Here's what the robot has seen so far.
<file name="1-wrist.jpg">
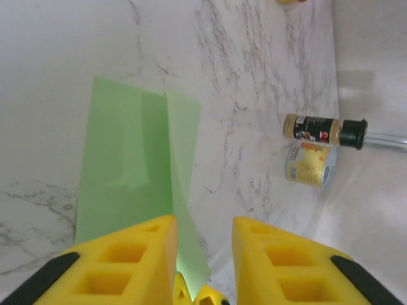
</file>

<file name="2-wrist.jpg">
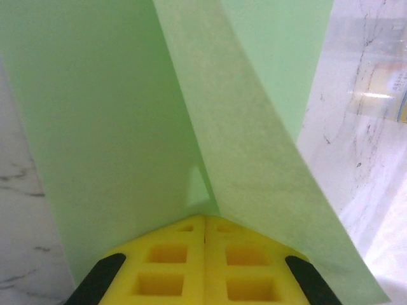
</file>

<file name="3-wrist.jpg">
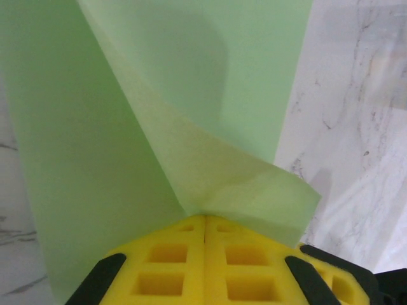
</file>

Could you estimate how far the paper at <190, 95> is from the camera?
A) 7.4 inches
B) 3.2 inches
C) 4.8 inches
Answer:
B)
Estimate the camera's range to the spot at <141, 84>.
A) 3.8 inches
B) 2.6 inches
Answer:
B)
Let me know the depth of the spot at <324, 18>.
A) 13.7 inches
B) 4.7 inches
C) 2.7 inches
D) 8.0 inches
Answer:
B)
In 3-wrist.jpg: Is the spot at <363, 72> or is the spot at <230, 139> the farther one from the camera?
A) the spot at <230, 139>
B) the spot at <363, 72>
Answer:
B)
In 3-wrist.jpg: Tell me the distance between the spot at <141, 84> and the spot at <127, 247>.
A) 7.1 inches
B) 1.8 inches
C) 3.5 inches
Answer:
B)
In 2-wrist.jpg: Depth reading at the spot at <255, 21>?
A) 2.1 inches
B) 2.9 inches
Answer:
B)
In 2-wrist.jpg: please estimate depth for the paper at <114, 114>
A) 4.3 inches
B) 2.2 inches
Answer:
B)
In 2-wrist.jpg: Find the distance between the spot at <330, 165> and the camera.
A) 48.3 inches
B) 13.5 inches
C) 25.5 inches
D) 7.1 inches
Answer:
D)
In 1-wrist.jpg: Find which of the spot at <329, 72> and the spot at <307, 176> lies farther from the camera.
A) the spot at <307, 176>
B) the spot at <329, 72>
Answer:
B)
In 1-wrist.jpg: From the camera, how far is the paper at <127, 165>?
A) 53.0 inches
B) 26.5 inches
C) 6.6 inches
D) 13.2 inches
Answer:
C)
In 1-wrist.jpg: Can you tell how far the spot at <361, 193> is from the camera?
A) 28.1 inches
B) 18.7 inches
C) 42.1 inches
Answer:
A)
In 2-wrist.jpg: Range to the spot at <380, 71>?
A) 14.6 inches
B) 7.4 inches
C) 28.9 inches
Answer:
B)
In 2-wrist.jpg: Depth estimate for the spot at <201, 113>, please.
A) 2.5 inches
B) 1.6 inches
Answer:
A)
